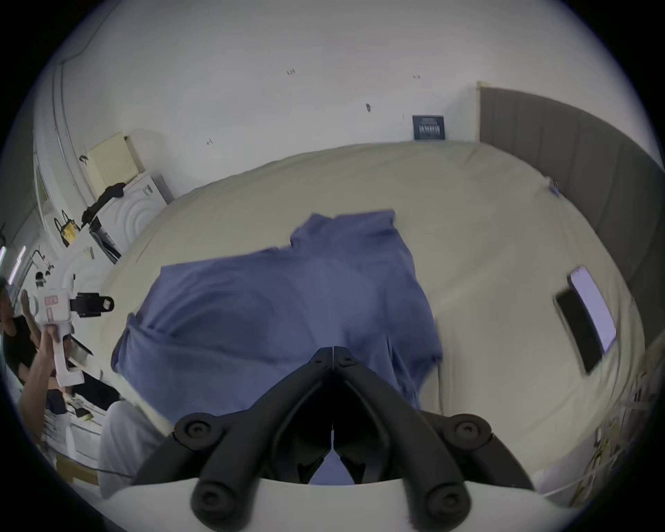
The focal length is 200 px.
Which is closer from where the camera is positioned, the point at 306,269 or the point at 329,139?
the point at 306,269

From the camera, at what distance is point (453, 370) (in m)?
0.174

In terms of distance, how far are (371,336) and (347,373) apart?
0.452ft

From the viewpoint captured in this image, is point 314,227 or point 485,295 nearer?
point 485,295

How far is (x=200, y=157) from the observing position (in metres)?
1.009

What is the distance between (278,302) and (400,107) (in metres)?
1.063

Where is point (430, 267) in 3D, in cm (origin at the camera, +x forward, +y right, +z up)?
(27.2, 14.7, -0.2)

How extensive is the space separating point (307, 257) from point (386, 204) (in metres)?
0.214

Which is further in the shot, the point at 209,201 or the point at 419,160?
the point at 209,201

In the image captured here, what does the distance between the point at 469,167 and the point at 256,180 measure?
793mm

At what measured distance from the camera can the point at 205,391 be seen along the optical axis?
0.630 ft

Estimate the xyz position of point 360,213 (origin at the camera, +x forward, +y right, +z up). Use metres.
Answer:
(0.379, 0.056, 0.105)

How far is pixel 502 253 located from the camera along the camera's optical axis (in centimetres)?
25.0

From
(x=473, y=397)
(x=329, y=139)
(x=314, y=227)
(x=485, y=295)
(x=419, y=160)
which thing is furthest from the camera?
(x=329, y=139)

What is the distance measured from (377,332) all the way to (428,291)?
0.099m

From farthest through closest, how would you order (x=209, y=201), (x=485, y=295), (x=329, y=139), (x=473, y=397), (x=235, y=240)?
(x=329, y=139) > (x=209, y=201) > (x=235, y=240) > (x=485, y=295) > (x=473, y=397)

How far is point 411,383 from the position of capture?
17.2cm

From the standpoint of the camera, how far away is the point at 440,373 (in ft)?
0.580

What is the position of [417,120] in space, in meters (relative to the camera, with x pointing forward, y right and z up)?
(0.772, 0.441, 0.758)

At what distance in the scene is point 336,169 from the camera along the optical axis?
604mm

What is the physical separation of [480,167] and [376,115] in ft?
2.073

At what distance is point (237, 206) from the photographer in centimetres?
59.3

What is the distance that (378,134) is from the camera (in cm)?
86.9
